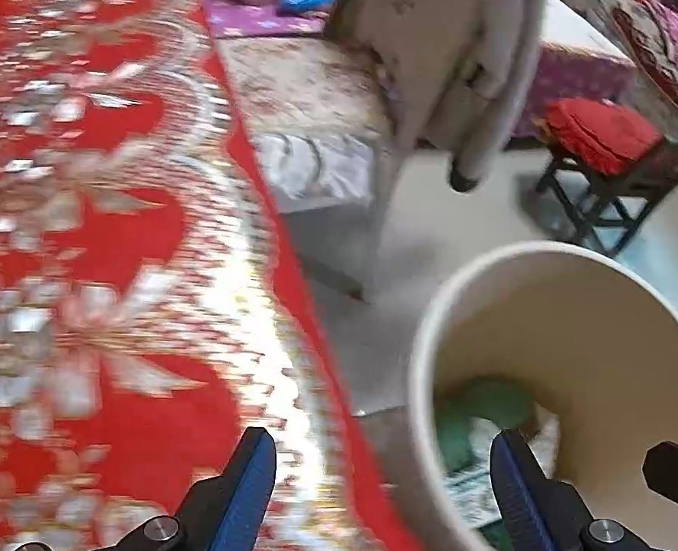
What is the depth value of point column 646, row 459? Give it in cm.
Looking through the camera, point column 646, row 459 is about 13.6 centimetres away.
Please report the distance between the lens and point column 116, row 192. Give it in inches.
The range from the camera to point column 116, row 192 is 9.5 inches.
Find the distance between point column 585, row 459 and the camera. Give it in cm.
Along the camera's viewing axis, point column 585, row 459 is 41.7 centimetres out.
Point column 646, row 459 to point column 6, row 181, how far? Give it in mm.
The segment joining point column 646, row 459 and point column 6, row 181 has a length of 360 millimetres.
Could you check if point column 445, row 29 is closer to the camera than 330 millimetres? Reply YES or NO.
NO.
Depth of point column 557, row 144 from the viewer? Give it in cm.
Point column 557, row 144 lies at roughly 121.8 centimetres from the camera.
